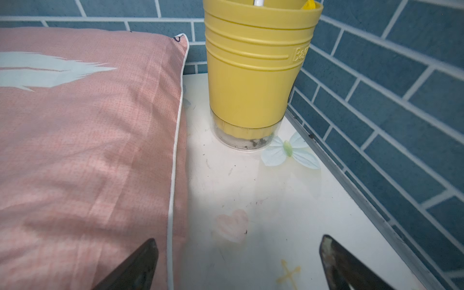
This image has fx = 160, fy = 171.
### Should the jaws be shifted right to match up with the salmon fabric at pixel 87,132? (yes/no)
No

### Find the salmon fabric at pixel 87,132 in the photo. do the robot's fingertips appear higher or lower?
Lower

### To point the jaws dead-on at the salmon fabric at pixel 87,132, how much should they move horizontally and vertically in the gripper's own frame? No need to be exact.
Left by 11 centimeters and up by 4 centimeters

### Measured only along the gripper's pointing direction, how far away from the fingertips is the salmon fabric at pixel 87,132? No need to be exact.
5 centimeters

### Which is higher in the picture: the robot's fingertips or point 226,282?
The robot's fingertips

